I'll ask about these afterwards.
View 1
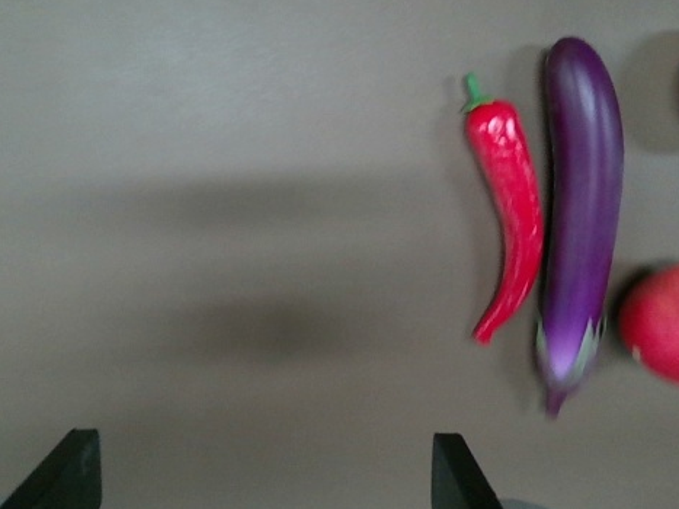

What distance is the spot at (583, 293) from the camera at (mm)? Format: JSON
{"estimate_mm": 372}

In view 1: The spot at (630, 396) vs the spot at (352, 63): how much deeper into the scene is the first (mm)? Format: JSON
{"estimate_mm": 91}

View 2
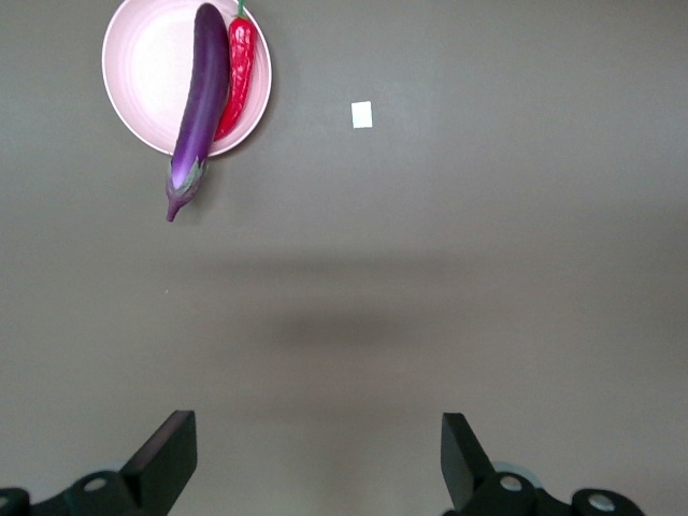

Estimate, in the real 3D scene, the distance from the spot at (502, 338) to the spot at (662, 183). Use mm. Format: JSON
{"estimate_mm": 287}

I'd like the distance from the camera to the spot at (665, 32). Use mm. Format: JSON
{"estimate_mm": 500}

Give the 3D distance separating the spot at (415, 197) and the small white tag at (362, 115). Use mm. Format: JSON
{"estimate_mm": 123}

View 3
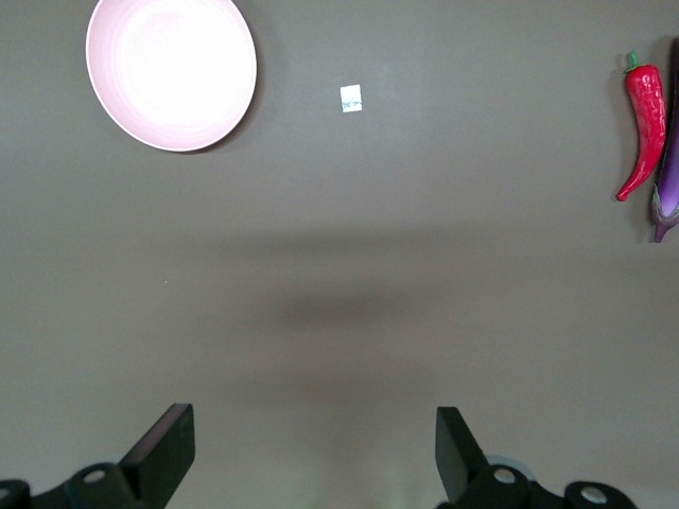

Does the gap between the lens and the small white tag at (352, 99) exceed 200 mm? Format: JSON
{"estimate": true}

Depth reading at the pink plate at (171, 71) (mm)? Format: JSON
{"estimate_mm": 497}

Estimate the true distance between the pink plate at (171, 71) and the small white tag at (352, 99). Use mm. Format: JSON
{"estimate_mm": 224}

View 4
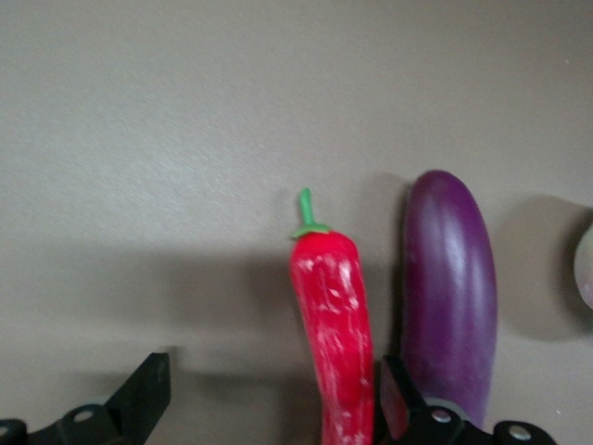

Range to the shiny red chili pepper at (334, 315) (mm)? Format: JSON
{"estimate_mm": 145}

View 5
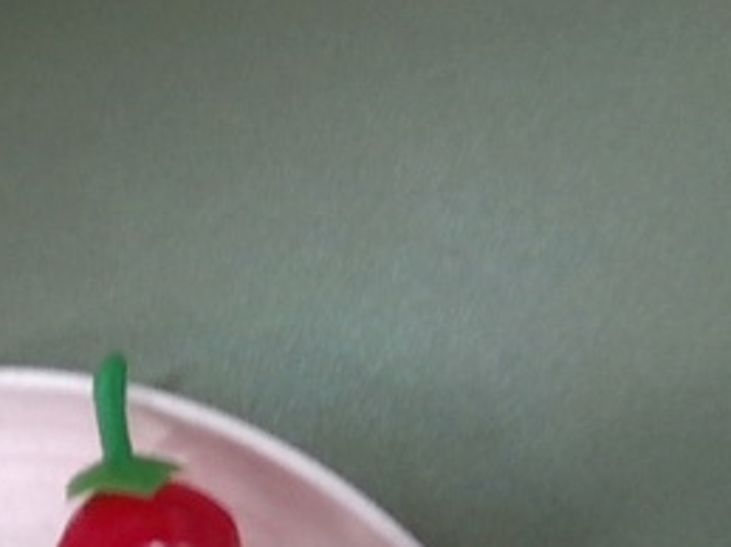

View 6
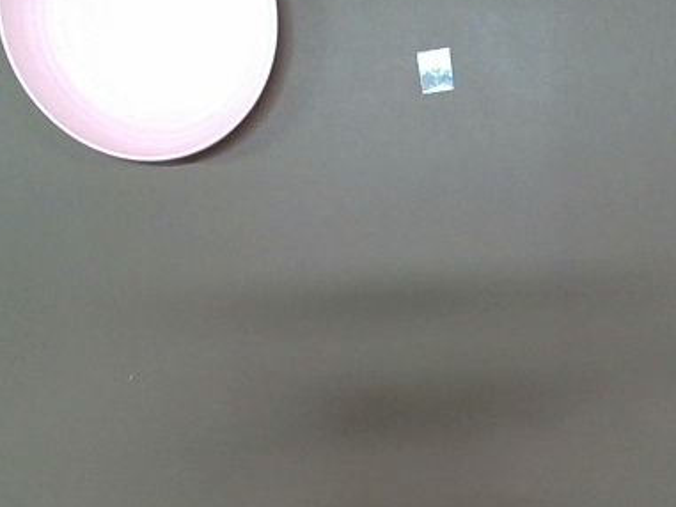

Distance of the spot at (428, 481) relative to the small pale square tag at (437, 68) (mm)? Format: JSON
{"estimate_mm": 334}

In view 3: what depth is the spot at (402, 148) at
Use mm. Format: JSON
{"estimate_mm": 520}

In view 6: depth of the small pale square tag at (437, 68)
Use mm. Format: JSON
{"estimate_mm": 520}

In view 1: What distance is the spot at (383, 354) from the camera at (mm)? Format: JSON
{"estimate_mm": 388}

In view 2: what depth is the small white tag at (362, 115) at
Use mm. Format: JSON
{"estimate_mm": 521}

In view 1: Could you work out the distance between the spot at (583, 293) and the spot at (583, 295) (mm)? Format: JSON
{"estimate_mm": 2}

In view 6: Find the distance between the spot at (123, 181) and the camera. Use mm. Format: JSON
{"estimate_mm": 566}

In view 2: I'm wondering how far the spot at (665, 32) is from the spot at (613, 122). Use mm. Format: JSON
{"estimate_mm": 113}

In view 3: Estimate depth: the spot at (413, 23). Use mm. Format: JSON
{"estimate_mm": 485}

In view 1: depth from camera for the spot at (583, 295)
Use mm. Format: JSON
{"estimate_mm": 372}

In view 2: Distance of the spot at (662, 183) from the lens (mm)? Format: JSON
{"estimate_mm": 535}

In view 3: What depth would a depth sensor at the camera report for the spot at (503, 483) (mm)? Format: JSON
{"estimate_mm": 101}

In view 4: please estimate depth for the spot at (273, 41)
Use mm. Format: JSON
{"estimate_mm": 167}

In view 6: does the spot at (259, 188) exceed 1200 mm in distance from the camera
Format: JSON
{"estimate": false}

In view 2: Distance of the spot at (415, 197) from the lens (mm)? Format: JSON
{"estimate_mm": 541}

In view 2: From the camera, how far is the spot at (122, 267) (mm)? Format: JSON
{"estimate_mm": 559}

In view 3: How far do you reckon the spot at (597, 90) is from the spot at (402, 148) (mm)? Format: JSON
{"estimate_mm": 248}

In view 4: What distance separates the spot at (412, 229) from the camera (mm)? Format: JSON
{"estimate_mm": 158}

